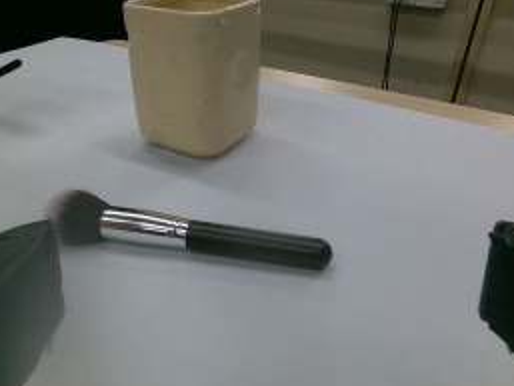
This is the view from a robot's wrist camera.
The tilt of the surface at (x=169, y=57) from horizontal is 88°.
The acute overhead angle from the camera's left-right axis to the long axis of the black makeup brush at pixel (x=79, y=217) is 8°.
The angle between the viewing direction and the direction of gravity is 57°.
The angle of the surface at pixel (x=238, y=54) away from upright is 1°.
